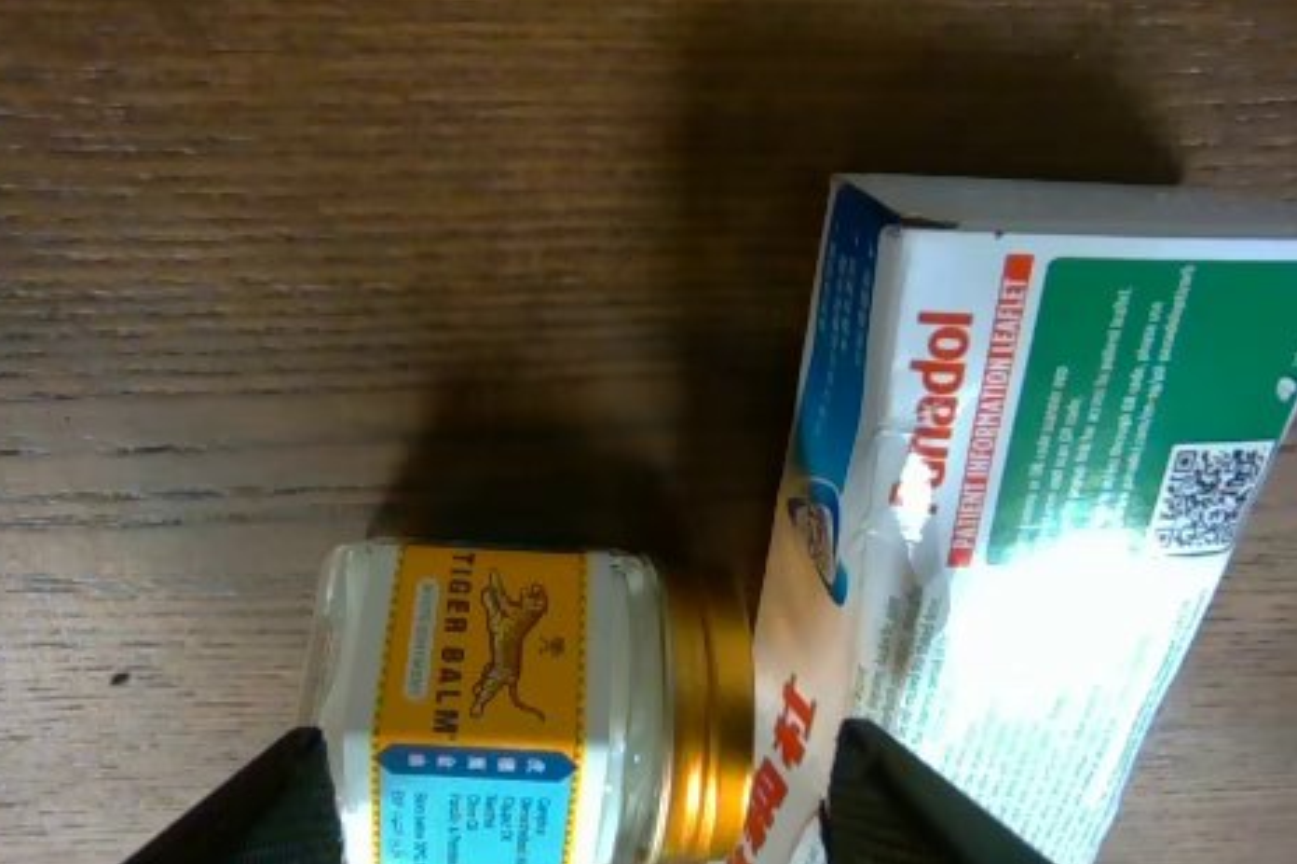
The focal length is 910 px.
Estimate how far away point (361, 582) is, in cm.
11.0
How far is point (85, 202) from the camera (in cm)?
10.6
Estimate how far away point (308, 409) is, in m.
0.120
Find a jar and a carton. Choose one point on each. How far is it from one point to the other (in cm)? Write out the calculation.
Jar: at (526, 686), depth ≈ 10.3 cm
Carton: at (1069, 339), depth ≈ 9.0 cm
Gap in the image plane ≈ 6.7 cm
Depth gap = 10.3 − 9.0 = 1.3 cm
Distance = √(gap in the image plane² + depth gap²) = √(6.7² + 1.3²) = 6.8 cm
